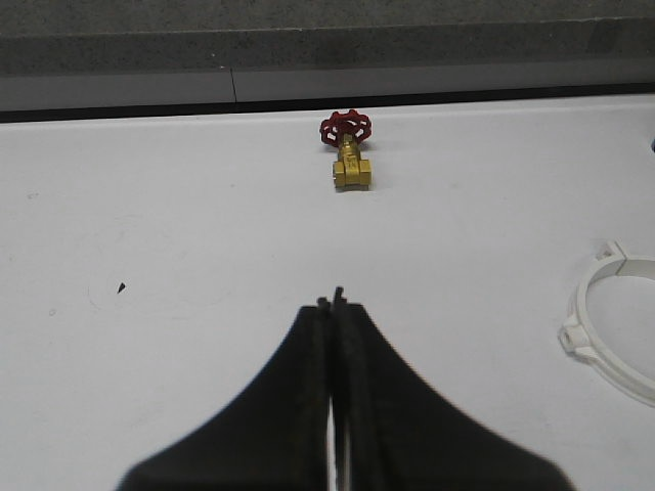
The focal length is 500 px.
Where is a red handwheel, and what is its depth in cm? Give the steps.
Pixel: (353, 123)
Edge pixels: (321, 132), (370, 122)
Size in pixels = √((370 - 321)² + (132 - 122)²) = 50 px
True size ≈ 4.9 cm
Depth = focal length · true size / size in pixels = 500 · 4.9 / 50 = 49.0 cm
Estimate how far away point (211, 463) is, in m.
0.06
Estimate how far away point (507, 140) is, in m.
0.52
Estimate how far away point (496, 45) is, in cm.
50.9
